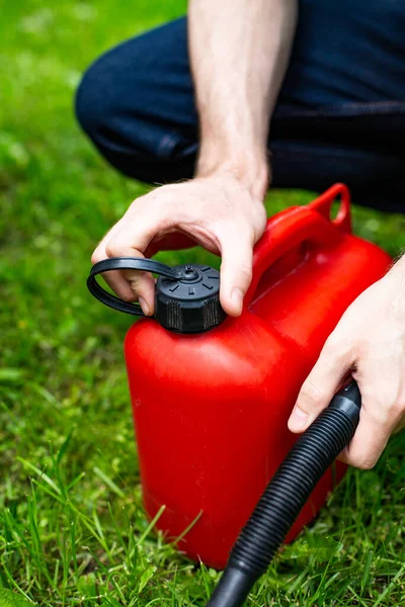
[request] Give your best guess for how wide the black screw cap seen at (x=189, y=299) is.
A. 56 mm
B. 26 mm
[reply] A
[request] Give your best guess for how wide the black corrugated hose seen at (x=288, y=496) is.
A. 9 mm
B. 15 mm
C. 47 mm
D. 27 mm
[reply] D
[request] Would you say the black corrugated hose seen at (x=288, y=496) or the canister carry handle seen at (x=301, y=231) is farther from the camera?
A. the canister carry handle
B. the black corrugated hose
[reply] A
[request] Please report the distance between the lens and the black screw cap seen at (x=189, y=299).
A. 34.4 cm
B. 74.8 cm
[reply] B
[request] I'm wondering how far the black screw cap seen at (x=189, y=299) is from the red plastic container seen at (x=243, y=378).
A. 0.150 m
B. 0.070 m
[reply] B
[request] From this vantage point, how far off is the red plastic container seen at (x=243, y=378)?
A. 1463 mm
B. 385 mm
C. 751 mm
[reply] C
